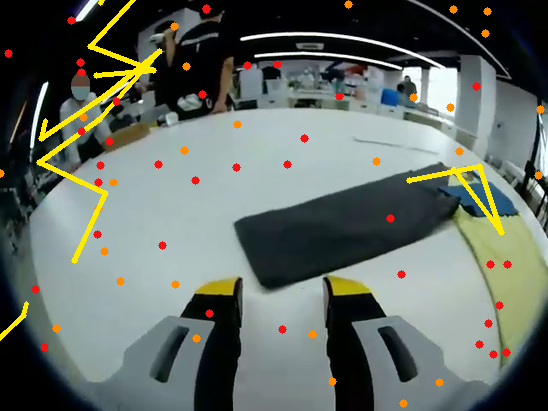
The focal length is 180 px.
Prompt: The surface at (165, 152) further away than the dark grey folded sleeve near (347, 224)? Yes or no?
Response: yes

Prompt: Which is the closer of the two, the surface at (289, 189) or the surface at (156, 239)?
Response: The surface at (156, 239) is closer to the camera.

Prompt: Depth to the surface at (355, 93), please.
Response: About 201.0 cm.

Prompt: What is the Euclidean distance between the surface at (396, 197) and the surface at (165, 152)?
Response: Somewhere around 58.2 cm.

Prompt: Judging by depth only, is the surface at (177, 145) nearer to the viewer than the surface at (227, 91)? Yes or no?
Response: yes

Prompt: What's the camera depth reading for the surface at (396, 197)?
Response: It's about 22.6 cm away.

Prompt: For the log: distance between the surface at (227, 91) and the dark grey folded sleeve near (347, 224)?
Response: Roughly 108.4 cm.

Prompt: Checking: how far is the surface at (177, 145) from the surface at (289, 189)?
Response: About 46.4 cm apart.

